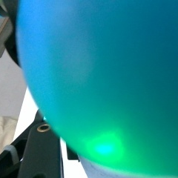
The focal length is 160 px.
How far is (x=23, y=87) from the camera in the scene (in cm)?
107.3

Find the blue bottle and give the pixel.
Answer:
[141, 81]

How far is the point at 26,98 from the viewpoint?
0.912 feet

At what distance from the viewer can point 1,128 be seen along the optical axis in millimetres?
371

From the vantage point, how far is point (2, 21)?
1492mm

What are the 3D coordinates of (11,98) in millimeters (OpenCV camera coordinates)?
(-470, 57, 1038)

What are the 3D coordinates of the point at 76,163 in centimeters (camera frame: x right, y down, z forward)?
(-1.7, 9.8, 21.4)

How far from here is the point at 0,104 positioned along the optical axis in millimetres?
1021

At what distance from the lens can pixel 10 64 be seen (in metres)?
1.202

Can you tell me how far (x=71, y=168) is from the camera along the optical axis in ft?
0.689

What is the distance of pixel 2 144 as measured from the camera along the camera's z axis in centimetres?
35.2
